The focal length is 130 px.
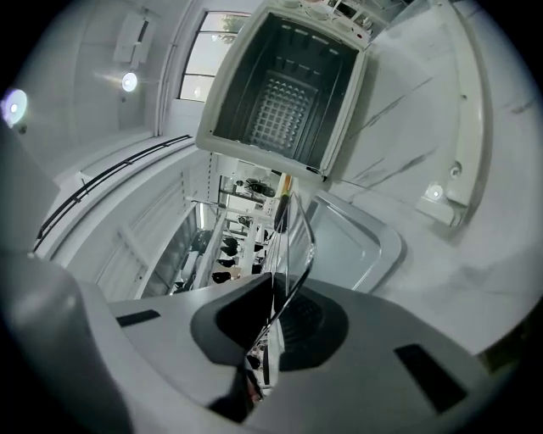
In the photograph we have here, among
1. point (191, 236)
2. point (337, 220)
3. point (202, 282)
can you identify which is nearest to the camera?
point (337, 220)

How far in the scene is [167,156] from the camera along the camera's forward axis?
1.92 meters

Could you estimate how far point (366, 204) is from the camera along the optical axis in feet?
0.51

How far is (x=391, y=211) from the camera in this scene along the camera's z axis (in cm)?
11.6

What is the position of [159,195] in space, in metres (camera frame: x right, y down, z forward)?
(-2.288, -0.351, 2.031)

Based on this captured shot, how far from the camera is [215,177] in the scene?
187.81 inches

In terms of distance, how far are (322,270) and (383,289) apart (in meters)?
0.12

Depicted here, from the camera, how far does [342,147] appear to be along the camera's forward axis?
0.758 ft

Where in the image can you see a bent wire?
[305,246]

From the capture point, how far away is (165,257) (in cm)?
100.8

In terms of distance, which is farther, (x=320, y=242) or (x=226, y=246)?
(x=226, y=246)

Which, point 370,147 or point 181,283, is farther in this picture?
point 181,283

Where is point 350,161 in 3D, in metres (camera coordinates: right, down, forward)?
(0.136, -0.092, 0.201)

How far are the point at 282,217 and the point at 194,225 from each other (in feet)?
6.00

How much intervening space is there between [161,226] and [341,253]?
3390mm

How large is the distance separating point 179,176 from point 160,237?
4.881ft

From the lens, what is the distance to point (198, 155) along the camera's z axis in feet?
8.99

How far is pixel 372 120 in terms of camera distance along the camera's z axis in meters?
0.15
